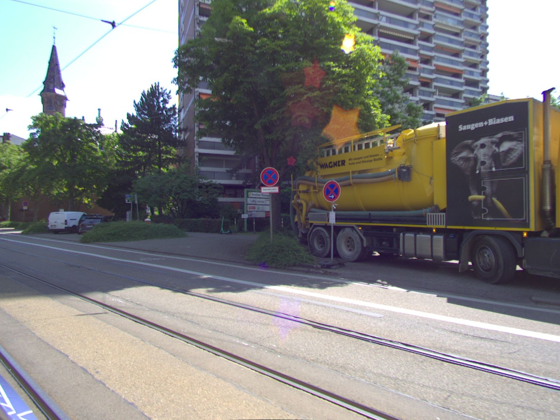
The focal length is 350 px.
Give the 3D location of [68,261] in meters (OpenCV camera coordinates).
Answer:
(-6.82, 1.61, 11.15)

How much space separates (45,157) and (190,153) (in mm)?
12190

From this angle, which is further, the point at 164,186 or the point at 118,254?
the point at 164,186

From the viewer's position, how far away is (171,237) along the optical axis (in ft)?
68.7

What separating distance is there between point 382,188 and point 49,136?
29982 millimetres

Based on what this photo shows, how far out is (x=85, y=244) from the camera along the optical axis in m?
19.4

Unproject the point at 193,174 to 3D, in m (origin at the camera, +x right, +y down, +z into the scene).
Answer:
(-7.44, -2.97, 29.79)

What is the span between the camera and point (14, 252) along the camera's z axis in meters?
14.2

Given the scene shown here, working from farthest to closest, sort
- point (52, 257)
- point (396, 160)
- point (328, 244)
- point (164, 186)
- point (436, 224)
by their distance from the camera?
1. point (164, 186)
2. point (52, 257)
3. point (328, 244)
4. point (396, 160)
5. point (436, 224)

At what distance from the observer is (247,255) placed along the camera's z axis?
486 inches

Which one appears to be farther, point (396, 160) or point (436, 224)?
point (396, 160)

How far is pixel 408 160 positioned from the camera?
377 inches

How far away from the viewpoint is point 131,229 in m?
20.6

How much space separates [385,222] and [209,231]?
56.3 feet

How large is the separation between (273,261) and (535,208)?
6541 mm

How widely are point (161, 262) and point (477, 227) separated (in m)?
9.02

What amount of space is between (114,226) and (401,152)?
1716 cm

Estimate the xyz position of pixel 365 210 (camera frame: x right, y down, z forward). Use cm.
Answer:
(271, 1, 1104)

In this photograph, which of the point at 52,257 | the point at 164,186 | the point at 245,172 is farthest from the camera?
the point at 245,172

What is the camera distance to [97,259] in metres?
11.9

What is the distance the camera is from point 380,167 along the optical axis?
10275 millimetres

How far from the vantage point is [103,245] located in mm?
18107

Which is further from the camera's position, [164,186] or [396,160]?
[164,186]
